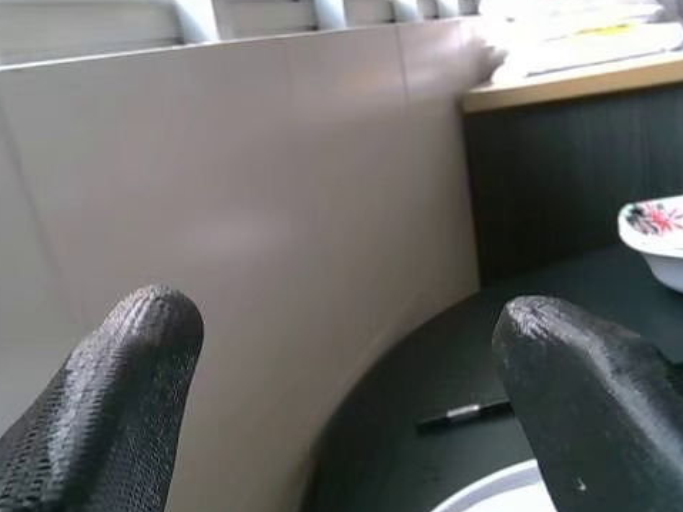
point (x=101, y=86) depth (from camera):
0.24m.
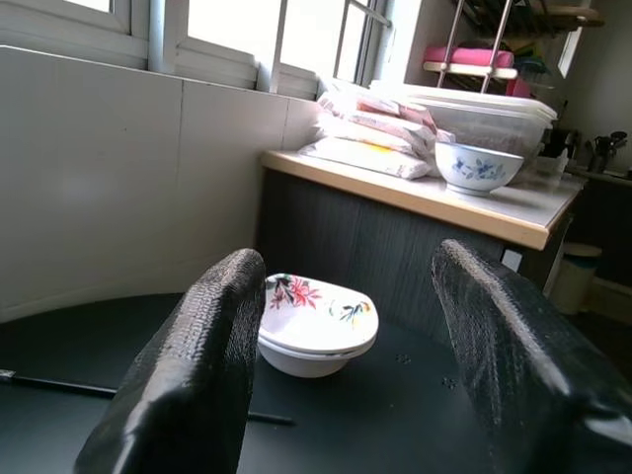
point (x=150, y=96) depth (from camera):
0.46m.
